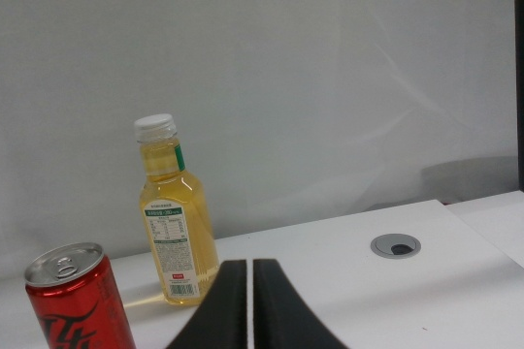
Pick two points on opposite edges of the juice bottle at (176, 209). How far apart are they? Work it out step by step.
True span: about 6.6 cm
Opposite edges: (142, 217), (205, 203)
Apparent span = sqrt((205 - 142)^2 + (217 - 203)^2) = 65 px
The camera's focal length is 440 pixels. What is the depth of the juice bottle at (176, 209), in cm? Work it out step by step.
Depth = focal length * true span / apparent span = 440 * 6.6 / 65 = 44.7 cm
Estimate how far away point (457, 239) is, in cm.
51.3
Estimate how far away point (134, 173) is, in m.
0.59
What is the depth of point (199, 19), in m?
0.53
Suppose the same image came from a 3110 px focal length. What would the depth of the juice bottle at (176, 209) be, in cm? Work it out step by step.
Depth = focal length * true span / apparent span = 3110 * 6.6 / 65 = 315.8 cm
